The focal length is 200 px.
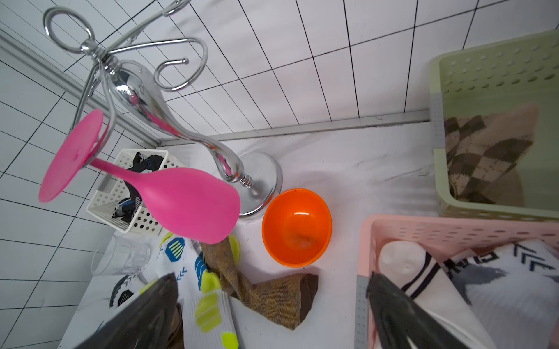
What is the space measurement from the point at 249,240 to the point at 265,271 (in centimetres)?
6.5

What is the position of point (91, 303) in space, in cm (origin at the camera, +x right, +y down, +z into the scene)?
(-48.7, 32.6, 52.8)

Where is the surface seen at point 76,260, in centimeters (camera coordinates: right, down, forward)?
(-59.7, 24.7, 59.6)

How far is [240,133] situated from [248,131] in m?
0.025

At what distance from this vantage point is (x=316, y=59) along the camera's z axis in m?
0.329

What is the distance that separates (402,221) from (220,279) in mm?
302

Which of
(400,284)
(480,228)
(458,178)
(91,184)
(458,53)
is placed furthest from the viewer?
(91,184)

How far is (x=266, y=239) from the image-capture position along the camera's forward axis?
309 mm

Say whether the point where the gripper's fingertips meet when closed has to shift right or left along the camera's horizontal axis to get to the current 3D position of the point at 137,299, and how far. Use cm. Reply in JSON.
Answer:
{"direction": "left", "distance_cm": 5.2}

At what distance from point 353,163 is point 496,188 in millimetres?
178

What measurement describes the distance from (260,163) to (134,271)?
38.7 centimetres

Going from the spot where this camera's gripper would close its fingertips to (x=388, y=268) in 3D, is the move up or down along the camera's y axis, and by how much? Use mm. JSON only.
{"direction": "down", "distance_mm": 66}

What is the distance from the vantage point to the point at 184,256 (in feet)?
1.362

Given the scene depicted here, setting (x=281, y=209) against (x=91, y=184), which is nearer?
(x=281, y=209)

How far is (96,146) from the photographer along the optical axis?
14.7cm

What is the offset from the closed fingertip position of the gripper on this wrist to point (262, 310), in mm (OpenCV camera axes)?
(-13, 142, 202)

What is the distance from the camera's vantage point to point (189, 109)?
1.786 ft

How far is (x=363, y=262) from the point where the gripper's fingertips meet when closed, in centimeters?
16.2

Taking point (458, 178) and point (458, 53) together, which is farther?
point (458, 53)

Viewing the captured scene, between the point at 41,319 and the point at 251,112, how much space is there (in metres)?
0.782

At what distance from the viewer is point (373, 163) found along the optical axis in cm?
34.0

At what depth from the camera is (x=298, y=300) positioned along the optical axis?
10.93 inches

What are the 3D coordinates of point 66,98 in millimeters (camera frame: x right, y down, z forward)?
(-605, -210, 575)

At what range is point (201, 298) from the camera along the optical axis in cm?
36.1

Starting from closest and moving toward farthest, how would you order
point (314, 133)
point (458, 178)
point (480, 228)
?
point (480, 228) < point (458, 178) < point (314, 133)

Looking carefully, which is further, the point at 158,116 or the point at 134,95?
the point at 158,116

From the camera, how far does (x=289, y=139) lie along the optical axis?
1.481 ft
